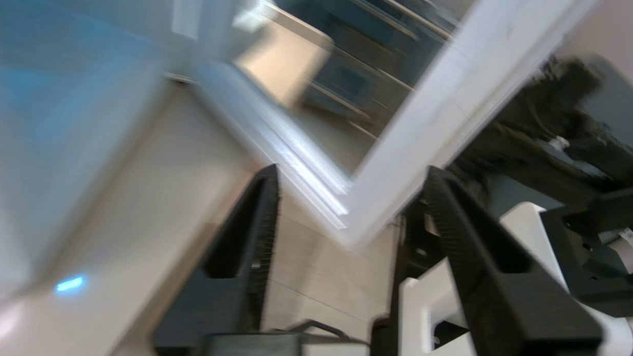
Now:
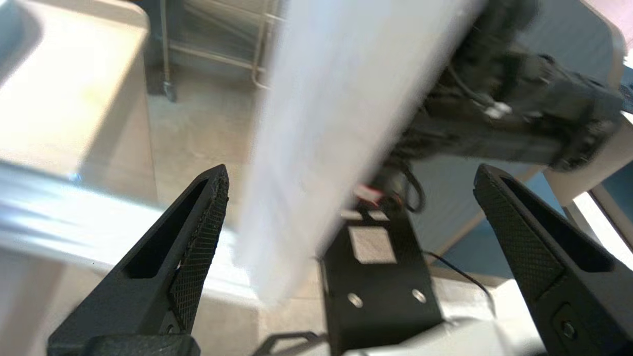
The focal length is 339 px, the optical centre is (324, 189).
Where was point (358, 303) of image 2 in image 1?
[424, 254]
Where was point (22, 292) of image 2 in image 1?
[250, 150]
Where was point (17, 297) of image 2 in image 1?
[248, 151]
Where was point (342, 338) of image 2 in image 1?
[409, 271]
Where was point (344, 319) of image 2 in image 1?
[413, 261]
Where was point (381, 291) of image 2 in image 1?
[444, 257]
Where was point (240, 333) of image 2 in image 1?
[279, 317]
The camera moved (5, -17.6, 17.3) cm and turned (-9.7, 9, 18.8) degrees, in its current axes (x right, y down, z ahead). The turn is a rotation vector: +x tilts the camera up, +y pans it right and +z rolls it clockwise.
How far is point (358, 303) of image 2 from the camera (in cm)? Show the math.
In image 1: (424, 254)
Lens distortion: small
Corrected for the turn = (424, 254) rotated by (9.7, -9, -18.8) degrees = (374, 170)
Shift in y = 170 − 303 = -133 px
Pixels from centre = 170 − 189 = -19 px
Depth = (focal length × move down − pixels from centre × move ahead) / shift = (339 × (-17.6) − (-19) × 17.3) / (-133) = (-5966.4 − (-328.7)) / (-133) = -5637.7 / (-133) = 42.4 cm
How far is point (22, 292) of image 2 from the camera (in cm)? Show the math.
In image 1: (250, 150)
Lens distortion: small
Corrected for the turn = (250, 150) rotated by (9.7, -9, -18.8) degrees = (170, 125)
Shift in y = 125 − 292 = -167 px
Pixels from centre = 125 − 189 = -64 px
Depth = (focal length × move down − pixels from centre × move ahead) / shift = (339 × (-17.6) − (-64) × 17.3) / (-167) = (-5966.4 − (-1107.2)) / (-167) = -4859.2 / (-167) = 29.1 cm
